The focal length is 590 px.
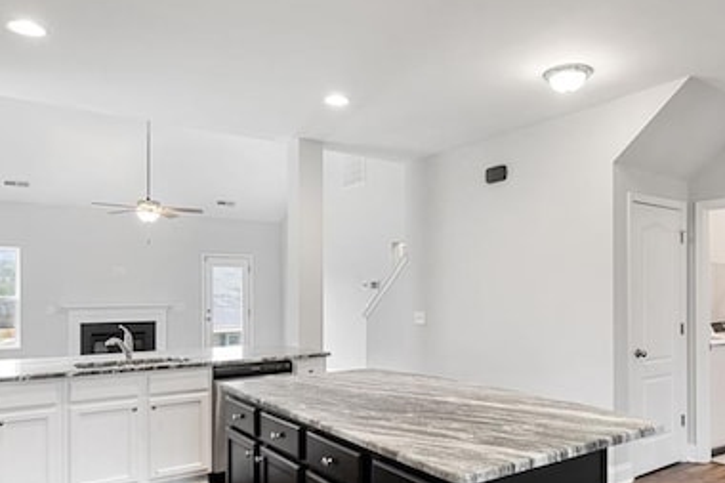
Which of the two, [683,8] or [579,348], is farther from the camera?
[579,348]

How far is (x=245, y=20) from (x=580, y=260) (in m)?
2.74

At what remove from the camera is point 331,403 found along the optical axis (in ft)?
8.06

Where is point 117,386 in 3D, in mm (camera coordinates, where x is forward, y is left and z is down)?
(3835, 1545, 931)

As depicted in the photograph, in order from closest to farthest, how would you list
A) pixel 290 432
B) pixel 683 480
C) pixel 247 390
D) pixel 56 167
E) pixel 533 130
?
pixel 290 432 → pixel 247 390 → pixel 683 480 → pixel 533 130 → pixel 56 167

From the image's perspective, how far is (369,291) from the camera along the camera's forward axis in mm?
8241

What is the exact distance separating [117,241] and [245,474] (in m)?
6.93

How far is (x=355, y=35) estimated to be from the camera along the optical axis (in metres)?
3.15

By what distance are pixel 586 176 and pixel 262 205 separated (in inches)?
246

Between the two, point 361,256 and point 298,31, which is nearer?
point 298,31

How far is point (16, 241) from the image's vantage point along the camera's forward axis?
27.3 ft

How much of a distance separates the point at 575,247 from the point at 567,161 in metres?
0.65

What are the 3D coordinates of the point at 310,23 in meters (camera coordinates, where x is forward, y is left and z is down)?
(3.04, 0.25, -1.06)

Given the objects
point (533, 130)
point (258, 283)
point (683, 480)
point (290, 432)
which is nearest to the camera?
point (290, 432)

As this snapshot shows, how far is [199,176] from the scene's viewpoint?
27.8ft

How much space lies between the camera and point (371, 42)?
10.6 feet

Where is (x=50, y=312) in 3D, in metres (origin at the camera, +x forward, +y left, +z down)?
(8.44, 4.24, 1.00)

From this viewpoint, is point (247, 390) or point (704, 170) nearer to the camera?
point (247, 390)

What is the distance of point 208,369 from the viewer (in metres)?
4.15

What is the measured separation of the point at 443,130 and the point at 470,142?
445 mm

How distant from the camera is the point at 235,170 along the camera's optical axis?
8.48m

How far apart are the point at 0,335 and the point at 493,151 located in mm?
6913

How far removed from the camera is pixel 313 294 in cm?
512
